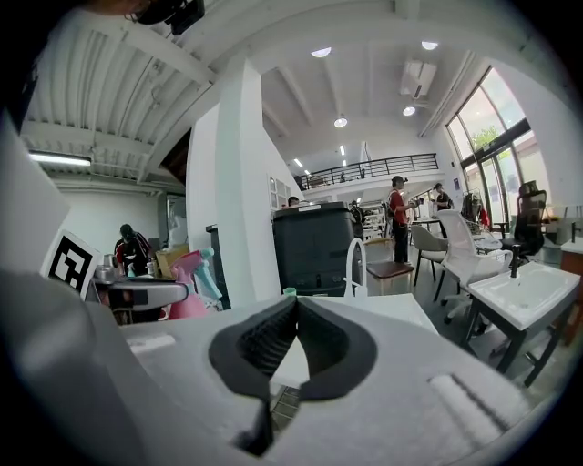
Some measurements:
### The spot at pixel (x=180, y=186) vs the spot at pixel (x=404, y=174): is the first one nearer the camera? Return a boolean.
True

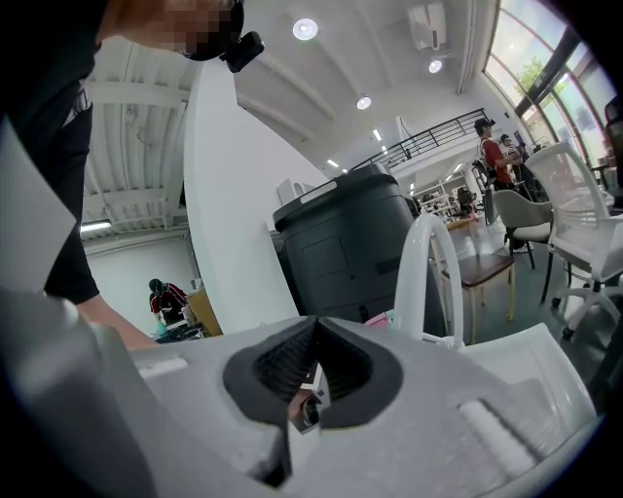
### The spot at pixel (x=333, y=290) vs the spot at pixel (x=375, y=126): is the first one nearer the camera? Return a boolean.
True

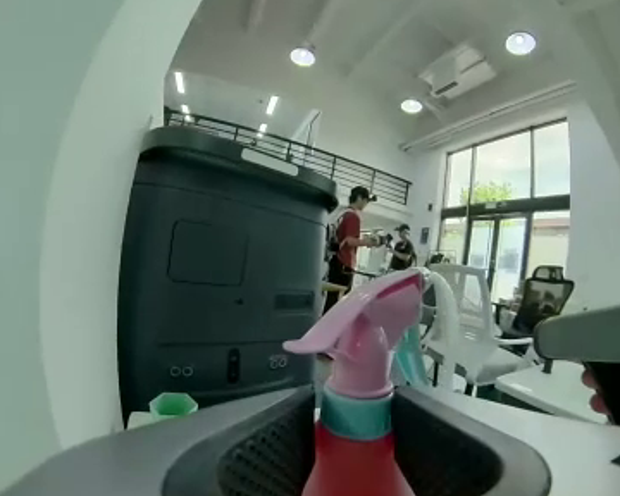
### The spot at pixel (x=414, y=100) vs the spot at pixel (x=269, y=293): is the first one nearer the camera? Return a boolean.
False

